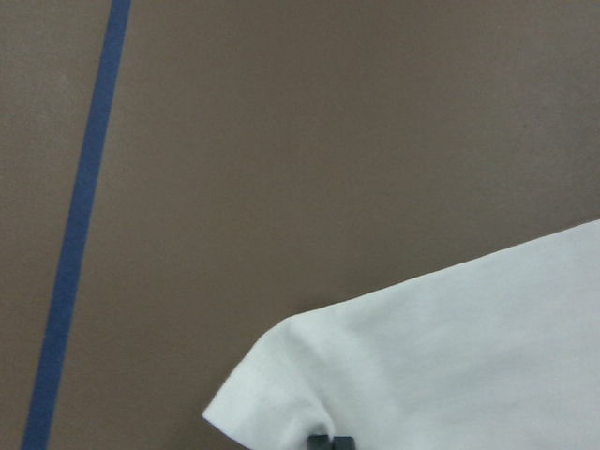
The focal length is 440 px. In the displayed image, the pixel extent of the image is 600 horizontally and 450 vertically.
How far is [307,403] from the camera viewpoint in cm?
16.9

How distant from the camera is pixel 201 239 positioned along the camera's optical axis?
191 mm

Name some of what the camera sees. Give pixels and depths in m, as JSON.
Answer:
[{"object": "puckered cloth", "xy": [281, 394], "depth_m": 0.170}]

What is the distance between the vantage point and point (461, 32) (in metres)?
0.23

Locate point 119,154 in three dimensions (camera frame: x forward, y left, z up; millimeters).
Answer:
(202, 84, 34)

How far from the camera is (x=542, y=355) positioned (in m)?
0.18

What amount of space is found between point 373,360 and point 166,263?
9.6 centimetres

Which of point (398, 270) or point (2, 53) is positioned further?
point (2, 53)

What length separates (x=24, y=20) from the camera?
0.22 meters

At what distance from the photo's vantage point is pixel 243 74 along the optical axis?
0.21m

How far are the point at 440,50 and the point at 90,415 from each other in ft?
0.76

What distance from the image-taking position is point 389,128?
208mm

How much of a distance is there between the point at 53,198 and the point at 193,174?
63mm

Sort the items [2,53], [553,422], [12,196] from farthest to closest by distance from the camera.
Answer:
[2,53]
[12,196]
[553,422]

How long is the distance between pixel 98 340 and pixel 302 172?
0.11 meters

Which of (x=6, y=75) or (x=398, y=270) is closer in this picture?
(x=398, y=270)

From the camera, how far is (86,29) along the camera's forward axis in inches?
8.69

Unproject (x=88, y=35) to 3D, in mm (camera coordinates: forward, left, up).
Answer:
(220, 107, 97)
